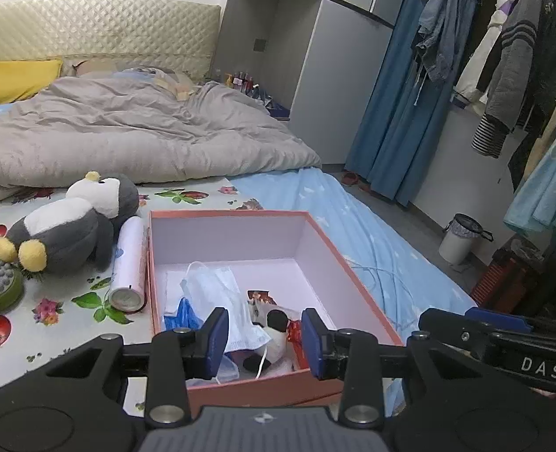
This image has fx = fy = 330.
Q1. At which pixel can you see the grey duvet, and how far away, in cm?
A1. (x=111, y=138), 76.4 centimetres

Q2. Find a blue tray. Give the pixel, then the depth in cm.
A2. Blue tray not visible.

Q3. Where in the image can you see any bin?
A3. (x=463, y=237)

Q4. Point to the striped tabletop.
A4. No striped tabletop visible.

